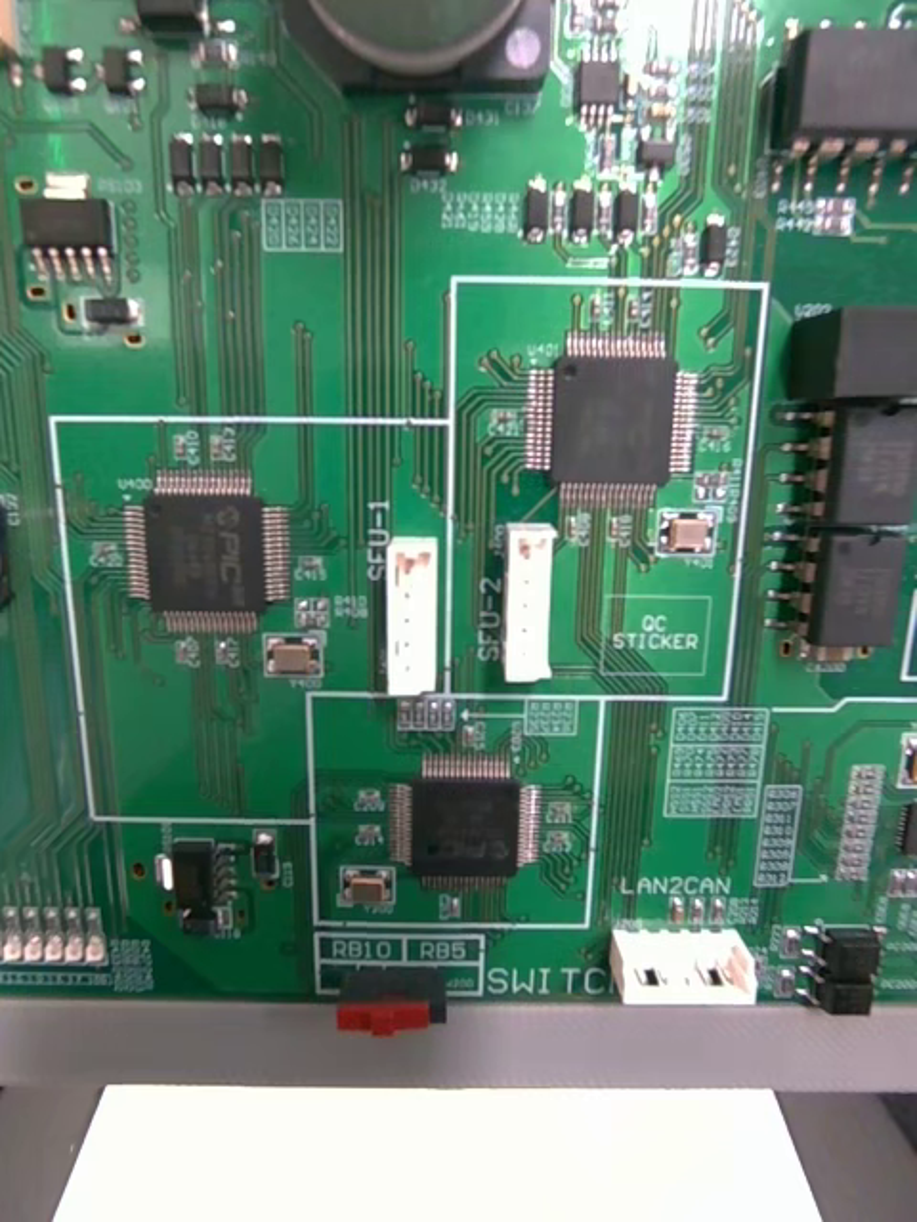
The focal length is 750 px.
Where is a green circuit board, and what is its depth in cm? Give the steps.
Pixel: (218, 701)
Opposite edges: (458, 84), (458, 999)
Apparent size = 999 − 84 = 915 px
Physical size ≈ 8.0 cm
Depth = focal length × physical size ÷ apparent size = 750 × 8.0 ÷ 915 = 6.6 cm
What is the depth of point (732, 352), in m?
0.060
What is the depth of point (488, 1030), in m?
0.076
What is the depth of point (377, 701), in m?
0.067
